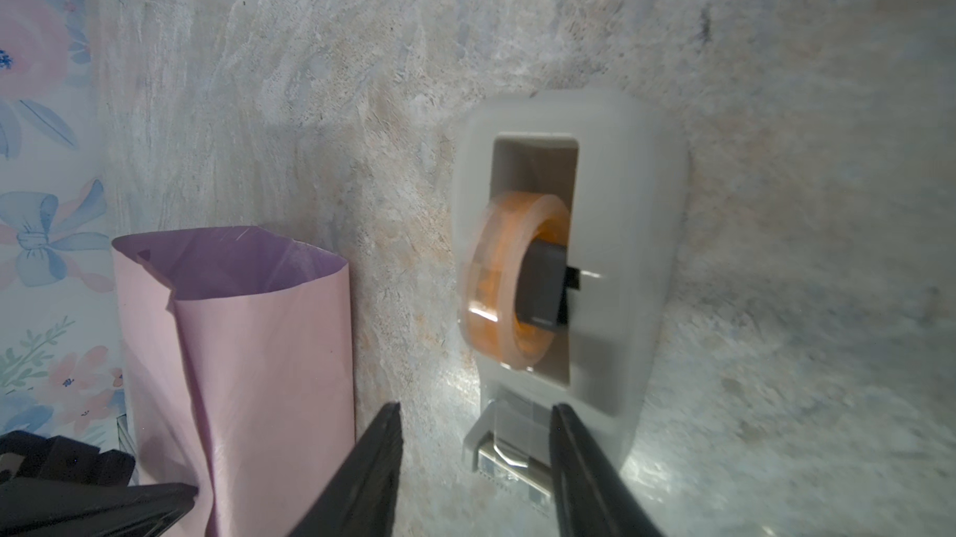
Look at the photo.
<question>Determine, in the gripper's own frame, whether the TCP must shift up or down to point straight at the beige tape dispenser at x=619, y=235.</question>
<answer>Up</answer>
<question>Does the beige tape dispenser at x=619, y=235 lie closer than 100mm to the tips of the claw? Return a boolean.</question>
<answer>True</answer>
